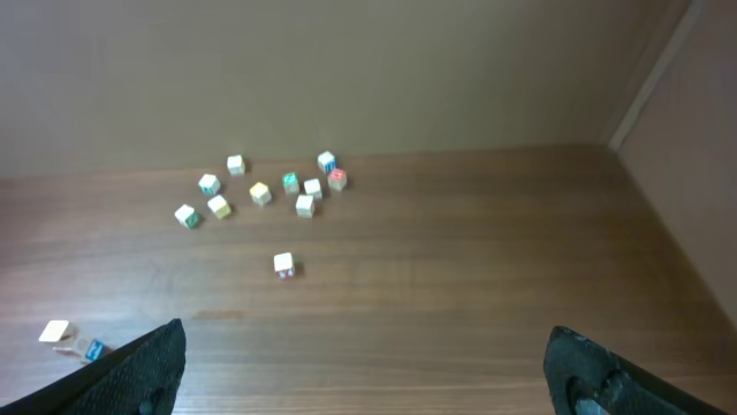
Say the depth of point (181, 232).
About 76.2 centimeters.
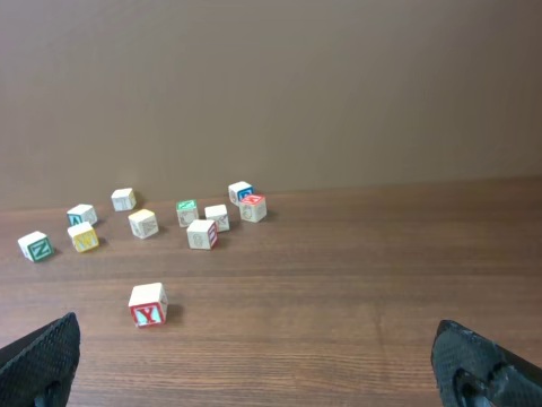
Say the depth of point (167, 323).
About 37.1 centimeters.
